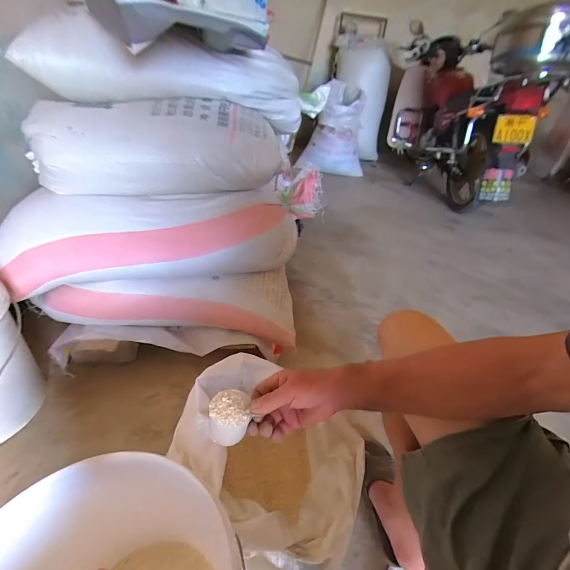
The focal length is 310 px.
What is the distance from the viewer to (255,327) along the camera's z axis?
87.9 centimetres

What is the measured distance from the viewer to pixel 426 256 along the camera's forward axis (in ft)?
5.285

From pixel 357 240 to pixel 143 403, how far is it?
1.315m

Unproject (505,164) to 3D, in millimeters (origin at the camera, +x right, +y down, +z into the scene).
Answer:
(1238, -678, 1718)

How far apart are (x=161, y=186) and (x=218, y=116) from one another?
23.7 cm

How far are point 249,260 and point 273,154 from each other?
0.274 metres

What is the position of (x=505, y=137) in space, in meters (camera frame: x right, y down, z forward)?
(1.163, -0.779, 1.617)

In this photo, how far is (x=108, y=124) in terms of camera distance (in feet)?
2.617

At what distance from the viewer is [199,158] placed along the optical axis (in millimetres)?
788

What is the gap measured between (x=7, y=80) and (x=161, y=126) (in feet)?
2.636

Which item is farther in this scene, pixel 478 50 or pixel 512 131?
pixel 478 50

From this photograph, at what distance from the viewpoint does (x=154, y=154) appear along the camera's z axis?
793 millimetres

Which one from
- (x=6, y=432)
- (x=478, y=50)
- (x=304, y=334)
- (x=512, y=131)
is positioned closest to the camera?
(x=6, y=432)

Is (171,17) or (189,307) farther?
(189,307)

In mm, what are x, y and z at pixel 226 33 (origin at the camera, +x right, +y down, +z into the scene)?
(-134, -574, 699)

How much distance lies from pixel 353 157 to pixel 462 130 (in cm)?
99.5

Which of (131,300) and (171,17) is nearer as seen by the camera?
(171,17)

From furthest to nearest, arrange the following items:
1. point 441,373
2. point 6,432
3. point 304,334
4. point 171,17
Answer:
point 304,334 → point 6,432 → point 171,17 → point 441,373

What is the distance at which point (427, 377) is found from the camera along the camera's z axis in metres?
0.377

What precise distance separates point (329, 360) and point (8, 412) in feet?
2.775

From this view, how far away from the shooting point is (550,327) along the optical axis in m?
1.322

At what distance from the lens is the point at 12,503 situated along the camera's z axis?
13.88 inches

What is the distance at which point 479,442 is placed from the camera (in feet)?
1.286
